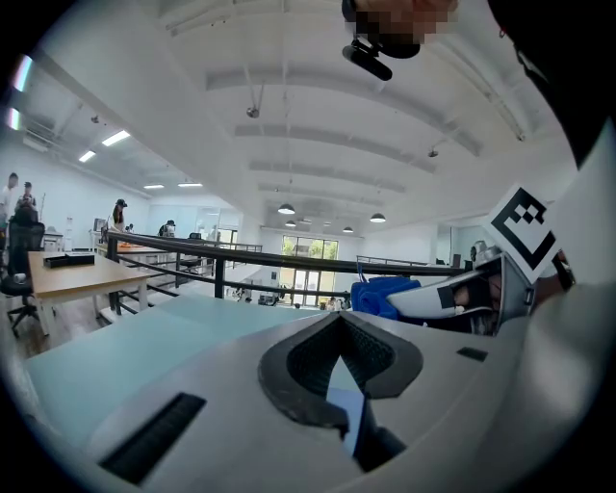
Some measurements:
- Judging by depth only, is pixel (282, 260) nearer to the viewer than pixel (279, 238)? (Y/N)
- Y.
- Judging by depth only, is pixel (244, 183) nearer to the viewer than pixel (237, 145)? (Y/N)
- N.
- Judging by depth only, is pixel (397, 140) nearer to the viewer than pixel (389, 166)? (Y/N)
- Y.
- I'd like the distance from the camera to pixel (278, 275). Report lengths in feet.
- 22.2 feet.
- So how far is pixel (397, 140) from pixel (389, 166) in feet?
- 3.3 feet.
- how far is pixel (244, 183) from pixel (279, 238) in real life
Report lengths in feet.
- 9.3 feet.
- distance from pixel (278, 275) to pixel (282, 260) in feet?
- 20.1 feet.
